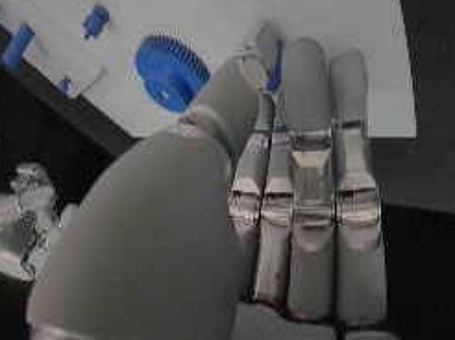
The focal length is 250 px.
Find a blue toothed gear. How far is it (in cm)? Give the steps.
Pixel: (169, 69)
Edges: (150, 93), (185, 47)
Apparent size = sqrt((185 - 150)^2 + (93 - 47)^2) = 58 px
Actual size ≈ 3.9 cm
Distance from the camera = focal length * actual size / apparent size = 250 * 3.9 / 58 = 16.8 cm
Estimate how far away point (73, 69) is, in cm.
24.0
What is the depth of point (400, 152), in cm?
13.8
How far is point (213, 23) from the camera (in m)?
0.127
